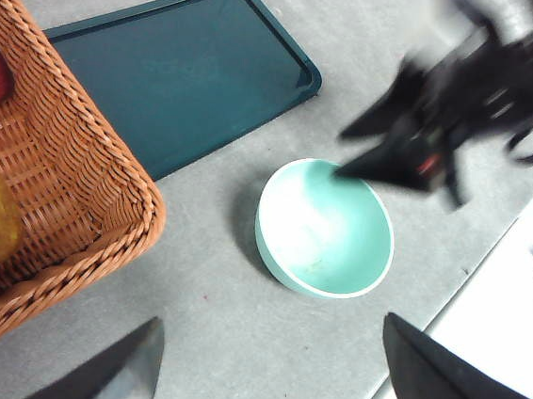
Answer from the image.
In its own frame, the gripper should go toward the dark tray @ (185,75) by 8.7 centimeters to the left and 6.1 centimeters up.
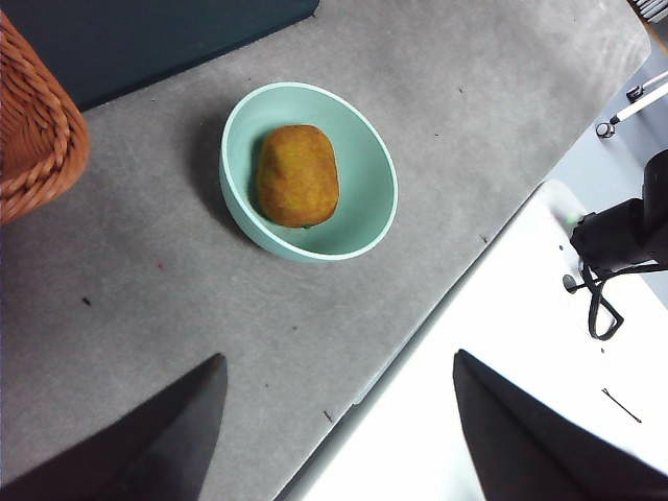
In its own frame, the gripper should go toward the wicker basket @ (45,143) by 13.9 centimeters to the left and 4.0 centimeters up.
